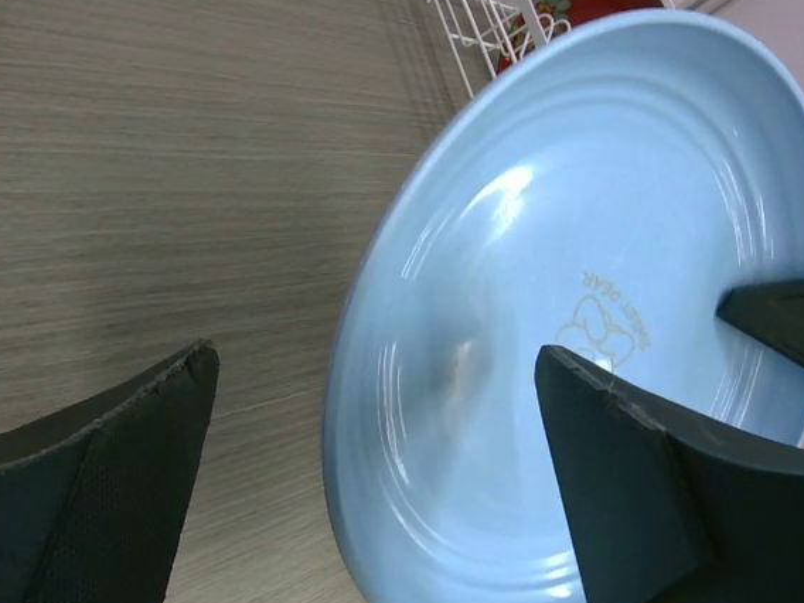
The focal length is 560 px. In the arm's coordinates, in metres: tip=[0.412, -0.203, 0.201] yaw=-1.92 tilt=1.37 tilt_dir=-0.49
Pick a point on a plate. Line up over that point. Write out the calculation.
Plate: at (605, 228)
Where the gripper would land: (381, 355)
Error right in the image: about 0.063 m
Error up in the image: about 0.044 m
Image right, in the arm's axes = (cos(yaw), sin(yaw)) = (cos(-1.92), sin(-1.92)) = (-0.342, -0.940)
Image up, in the arm's axes = (-sin(yaw), cos(yaw)) = (0.940, -0.342)
Move = error right * image right + error up * image up = 0.063 * (-0.342, -0.940) + 0.044 * (0.940, -0.342) = (0.020, -0.074) m
Goal = tip + move = (0.412, -0.203) + (0.020, -0.074) = (0.432, -0.277) m
Distance to move = sqrt(0.020^2 + (-0.074)^2) = 0.077 m
Already lined up (within 0.02 m)? 0.077 >= 0.02, so no
